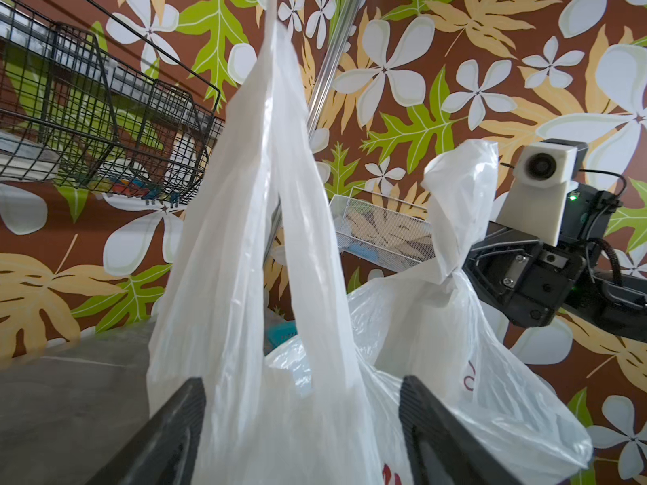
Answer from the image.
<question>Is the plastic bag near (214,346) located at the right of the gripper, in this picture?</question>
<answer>nope</answer>
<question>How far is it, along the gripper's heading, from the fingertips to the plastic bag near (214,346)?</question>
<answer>approx. 0.020 m</answer>
